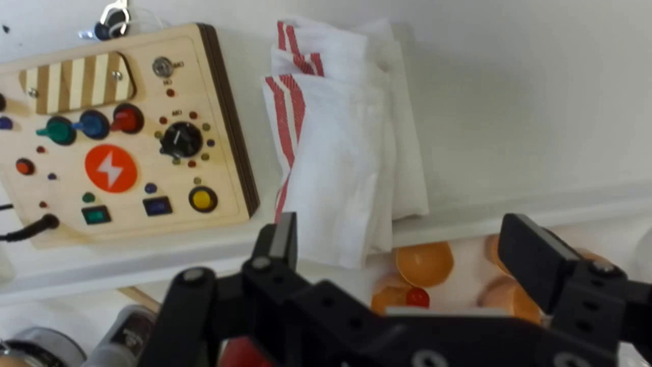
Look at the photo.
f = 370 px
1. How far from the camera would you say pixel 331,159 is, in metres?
0.243
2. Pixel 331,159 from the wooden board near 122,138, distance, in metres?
0.159
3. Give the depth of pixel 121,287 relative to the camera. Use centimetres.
33.4
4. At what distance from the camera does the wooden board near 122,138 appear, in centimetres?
27.7
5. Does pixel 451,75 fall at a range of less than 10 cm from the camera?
nope
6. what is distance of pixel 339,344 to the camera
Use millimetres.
81
